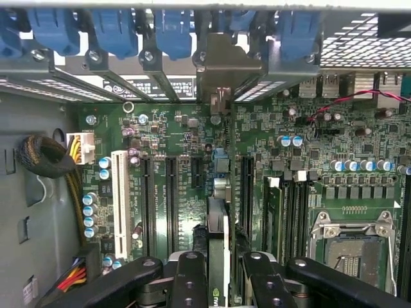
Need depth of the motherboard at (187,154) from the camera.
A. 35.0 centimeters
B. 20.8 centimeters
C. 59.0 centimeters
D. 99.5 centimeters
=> B
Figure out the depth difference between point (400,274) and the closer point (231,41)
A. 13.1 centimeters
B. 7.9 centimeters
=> A
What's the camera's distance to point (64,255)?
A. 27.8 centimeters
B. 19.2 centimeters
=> B
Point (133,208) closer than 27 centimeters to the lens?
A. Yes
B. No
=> A
